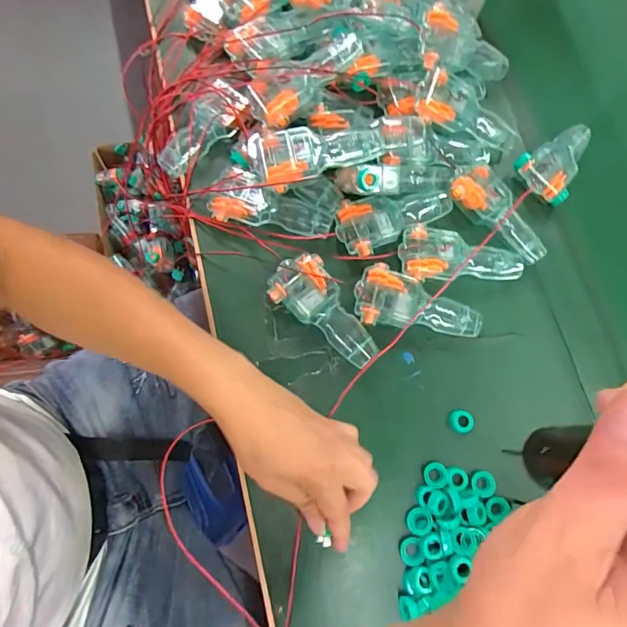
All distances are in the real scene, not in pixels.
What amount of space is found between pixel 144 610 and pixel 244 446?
0.30 metres

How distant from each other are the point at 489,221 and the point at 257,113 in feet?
0.87

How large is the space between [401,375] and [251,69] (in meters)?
0.35

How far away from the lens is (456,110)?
467 mm

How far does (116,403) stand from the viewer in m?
0.53

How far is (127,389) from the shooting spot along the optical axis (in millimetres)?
534

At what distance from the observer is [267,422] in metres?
0.33

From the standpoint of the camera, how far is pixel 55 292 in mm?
324

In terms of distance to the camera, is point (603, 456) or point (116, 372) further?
point (116, 372)

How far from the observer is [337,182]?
0.45 m

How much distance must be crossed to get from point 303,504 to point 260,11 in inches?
19.26

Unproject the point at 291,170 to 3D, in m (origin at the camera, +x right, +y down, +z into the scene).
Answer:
(-0.020, -0.136, 0.417)

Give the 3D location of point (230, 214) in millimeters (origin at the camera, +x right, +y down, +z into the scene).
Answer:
(-83, -99, 438)

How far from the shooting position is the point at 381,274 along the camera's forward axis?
1.411 feet

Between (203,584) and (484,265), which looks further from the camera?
(203,584)

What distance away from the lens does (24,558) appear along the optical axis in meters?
0.35

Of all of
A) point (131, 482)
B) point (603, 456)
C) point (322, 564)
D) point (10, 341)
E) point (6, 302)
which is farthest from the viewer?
point (10, 341)

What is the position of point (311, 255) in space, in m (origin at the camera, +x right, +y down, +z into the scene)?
(-0.001, -0.057, 0.429)

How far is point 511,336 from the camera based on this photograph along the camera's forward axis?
45.5 centimetres

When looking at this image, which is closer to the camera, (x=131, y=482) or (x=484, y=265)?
(x=484, y=265)

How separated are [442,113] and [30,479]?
20.65 inches

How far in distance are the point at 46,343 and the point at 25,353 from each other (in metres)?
0.04

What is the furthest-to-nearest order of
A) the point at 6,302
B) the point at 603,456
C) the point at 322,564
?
the point at 322,564, the point at 6,302, the point at 603,456
